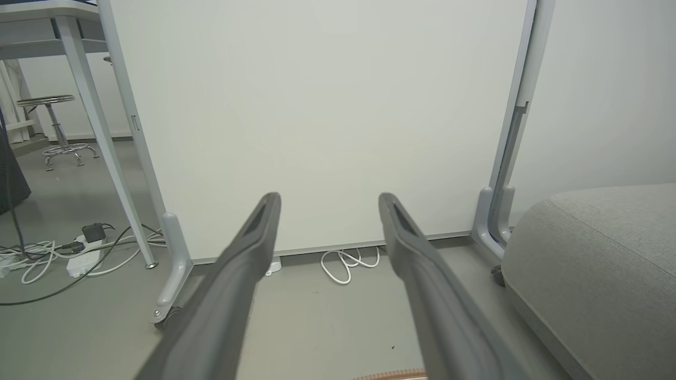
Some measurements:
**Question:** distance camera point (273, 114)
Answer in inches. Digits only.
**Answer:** 25.2

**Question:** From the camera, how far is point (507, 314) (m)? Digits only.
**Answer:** 0.662

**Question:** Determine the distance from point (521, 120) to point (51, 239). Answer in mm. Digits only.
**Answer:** 1840

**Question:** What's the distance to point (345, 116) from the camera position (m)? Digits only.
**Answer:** 0.667

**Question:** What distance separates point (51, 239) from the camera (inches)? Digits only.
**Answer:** 41.0

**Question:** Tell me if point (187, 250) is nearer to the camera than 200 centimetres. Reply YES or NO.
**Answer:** YES

